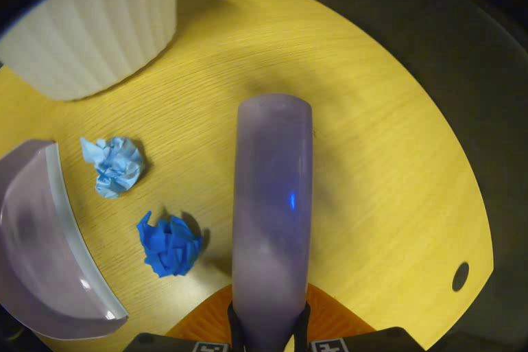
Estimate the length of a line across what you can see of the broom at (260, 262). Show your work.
Real size ≈ 3.5 cm
Edges: (231, 262), (307, 263)
Size in pixels = √((307 - 231)² + (263 - 262)²) = 76 px
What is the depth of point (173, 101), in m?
0.161
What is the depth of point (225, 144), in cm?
16.6
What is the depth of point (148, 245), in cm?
12.5
